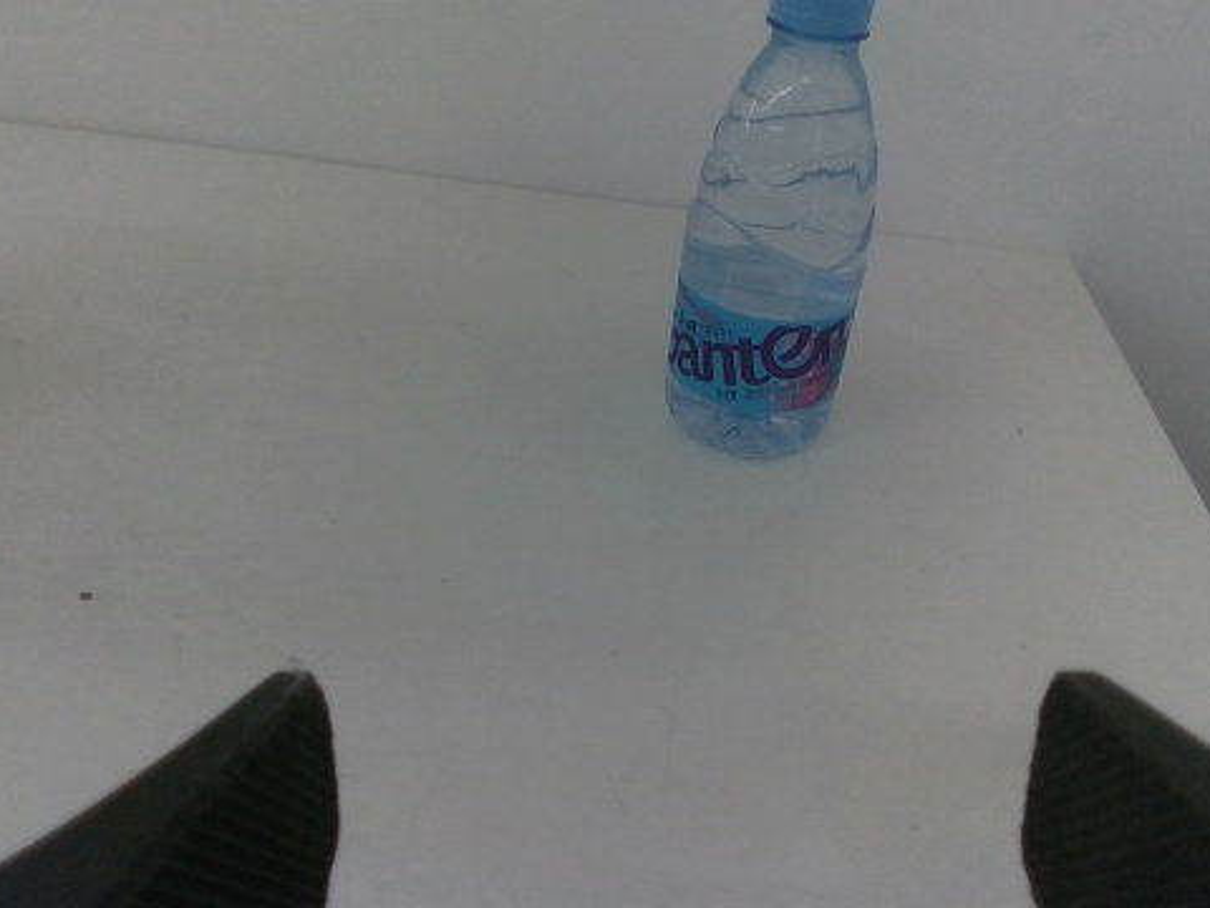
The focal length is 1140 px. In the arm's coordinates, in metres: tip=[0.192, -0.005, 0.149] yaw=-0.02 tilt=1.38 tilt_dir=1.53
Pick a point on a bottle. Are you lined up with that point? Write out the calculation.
Bottle: at (782, 213)
Spot straight below the gripper: below the image
Error right in the image ≈ 0.052 m
Error up in the image ≈ 0.285 m
Image right, in the arm's axes = (cos(yaw), sin(yaw)) = (cos(-0.02), sin(-0.02)) = (1.000, -0.020)
Image up, in the arm's axes = (-sin(yaw), cos(yaw)) = (0.020, 1.000)
Move = error right × image right + error up × image up = 0.052 × (1.000, -0.020) + 0.285 × (0.020, 1.000) = (0.058, 0.284) m
Goal = tip + move = (0.192, -0.005) + (0.058, 0.284) = (0.250, 0.279) m
Distance to move = √(0.058² + 0.284²) = 0.290 m
Lined up (within 0.02 m)? 0.290 ≥ 0.02, so no
